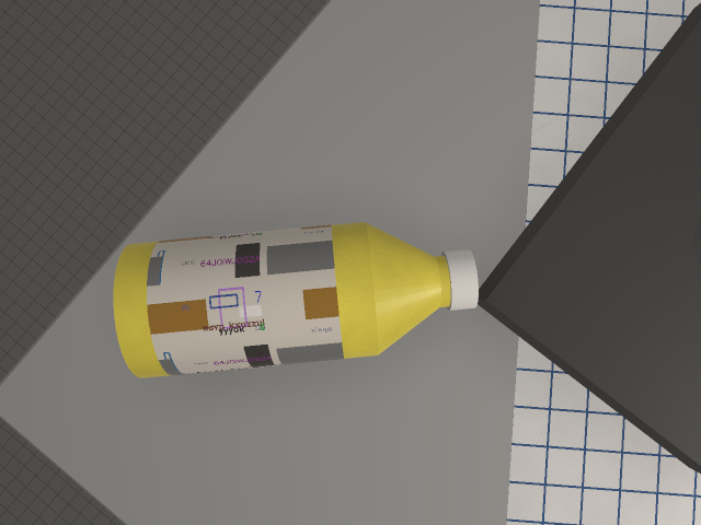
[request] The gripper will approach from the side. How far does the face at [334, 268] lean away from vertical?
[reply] 72°
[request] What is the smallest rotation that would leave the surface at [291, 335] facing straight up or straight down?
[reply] 32°
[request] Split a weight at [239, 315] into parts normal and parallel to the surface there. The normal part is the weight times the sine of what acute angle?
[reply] 79°
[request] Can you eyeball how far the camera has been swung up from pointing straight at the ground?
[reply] 3°
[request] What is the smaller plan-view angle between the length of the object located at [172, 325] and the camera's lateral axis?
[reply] 5°
